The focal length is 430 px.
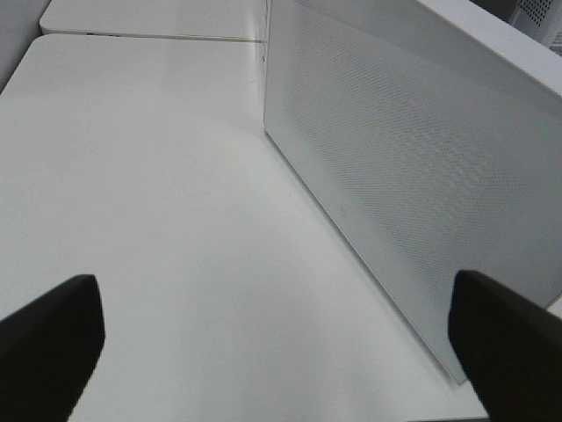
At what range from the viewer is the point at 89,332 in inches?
4.41

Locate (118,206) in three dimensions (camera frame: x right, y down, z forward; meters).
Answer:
(-0.165, 0.015, 0.449)

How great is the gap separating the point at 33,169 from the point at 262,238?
266 mm

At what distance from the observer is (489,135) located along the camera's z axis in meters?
0.244

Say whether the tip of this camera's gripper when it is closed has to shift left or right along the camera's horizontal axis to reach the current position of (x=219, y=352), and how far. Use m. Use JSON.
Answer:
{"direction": "left", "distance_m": 0.049}

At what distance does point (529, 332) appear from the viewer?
8.9cm

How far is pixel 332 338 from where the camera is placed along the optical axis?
0.365 m

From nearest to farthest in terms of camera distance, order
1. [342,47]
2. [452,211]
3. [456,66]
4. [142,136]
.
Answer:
[456,66] < [452,211] < [342,47] < [142,136]

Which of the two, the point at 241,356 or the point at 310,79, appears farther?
the point at 310,79

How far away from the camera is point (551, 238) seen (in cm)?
22.9

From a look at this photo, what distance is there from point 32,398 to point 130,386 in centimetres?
27.2

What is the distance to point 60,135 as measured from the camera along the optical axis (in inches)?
20.33

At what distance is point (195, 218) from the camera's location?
443 mm

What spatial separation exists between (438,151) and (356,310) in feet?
0.553

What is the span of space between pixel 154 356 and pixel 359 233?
20.6 centimetres

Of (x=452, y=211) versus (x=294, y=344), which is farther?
(x=294, y=344)

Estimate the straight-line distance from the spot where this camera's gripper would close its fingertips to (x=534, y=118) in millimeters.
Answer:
172

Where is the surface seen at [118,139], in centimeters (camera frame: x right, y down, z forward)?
(-19.2, -6.2, 51.7)

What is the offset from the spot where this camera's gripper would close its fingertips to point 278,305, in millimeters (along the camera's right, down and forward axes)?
(0, 68, 262)

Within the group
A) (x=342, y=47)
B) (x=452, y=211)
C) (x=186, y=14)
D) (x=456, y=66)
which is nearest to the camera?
(x=456, y=66)

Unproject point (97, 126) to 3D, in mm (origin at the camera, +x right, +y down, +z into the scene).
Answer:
(-221, -80, 532)

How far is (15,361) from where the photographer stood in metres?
0.083

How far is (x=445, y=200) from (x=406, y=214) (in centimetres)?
4.7

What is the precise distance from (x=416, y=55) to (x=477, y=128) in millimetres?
61

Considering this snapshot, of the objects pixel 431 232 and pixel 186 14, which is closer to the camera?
pixel 431 232

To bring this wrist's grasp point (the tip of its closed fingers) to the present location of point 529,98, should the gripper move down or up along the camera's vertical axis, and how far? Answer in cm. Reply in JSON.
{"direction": "up", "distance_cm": 7.8}

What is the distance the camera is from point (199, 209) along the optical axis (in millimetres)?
452
